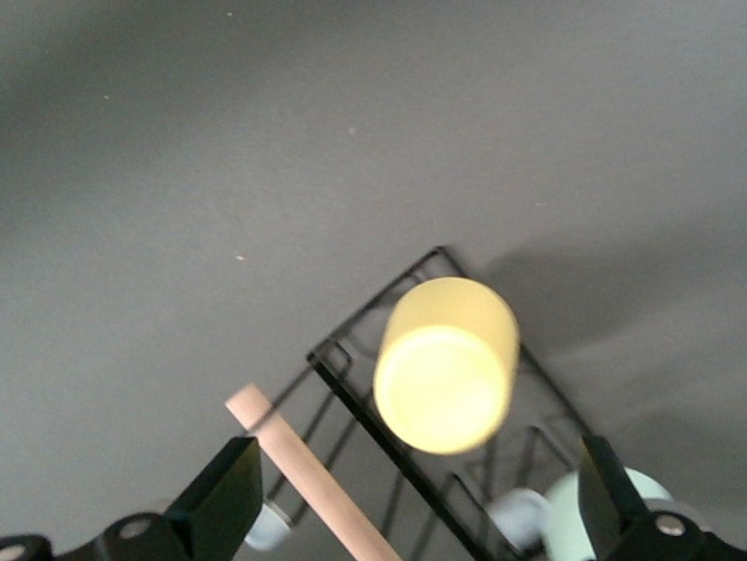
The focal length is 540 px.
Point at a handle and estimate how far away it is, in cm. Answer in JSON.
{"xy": [315, 488], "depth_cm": 22.4}
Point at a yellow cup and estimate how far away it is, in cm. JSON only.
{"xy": [441, 368], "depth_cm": 22.5}
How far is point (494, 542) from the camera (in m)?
0.412
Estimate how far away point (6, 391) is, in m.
0.452
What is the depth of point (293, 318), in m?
0.402
